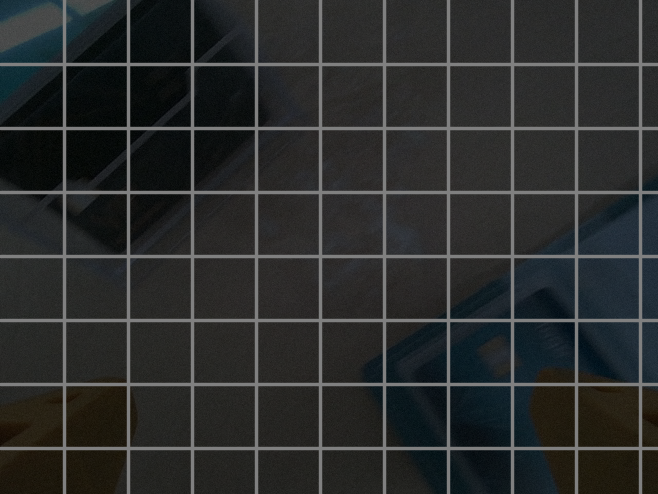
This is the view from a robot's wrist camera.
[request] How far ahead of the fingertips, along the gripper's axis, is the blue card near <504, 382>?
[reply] 1.0 in
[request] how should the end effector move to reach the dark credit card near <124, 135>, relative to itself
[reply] Left 2.8 in / up 1.8 in / forward 2.8 in
